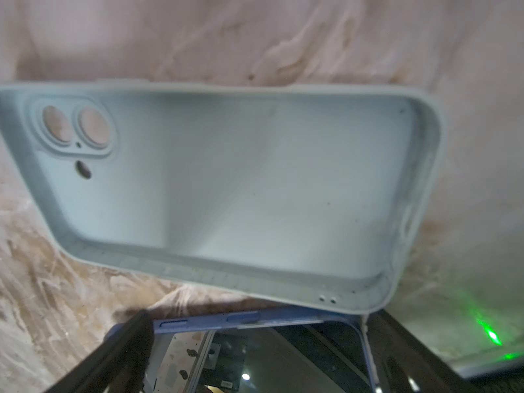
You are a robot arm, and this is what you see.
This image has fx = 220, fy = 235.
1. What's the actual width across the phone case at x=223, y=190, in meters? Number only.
0.081
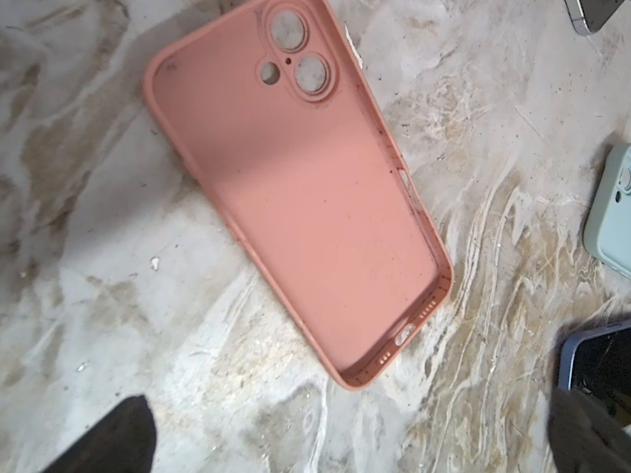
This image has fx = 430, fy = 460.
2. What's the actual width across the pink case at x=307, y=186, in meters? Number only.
0.079
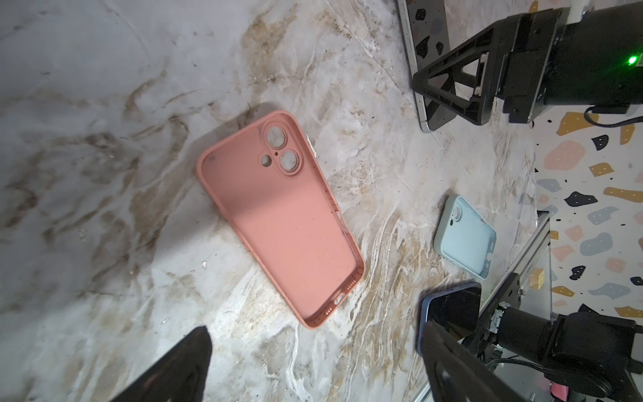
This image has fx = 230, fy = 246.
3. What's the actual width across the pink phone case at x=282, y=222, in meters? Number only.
0.079
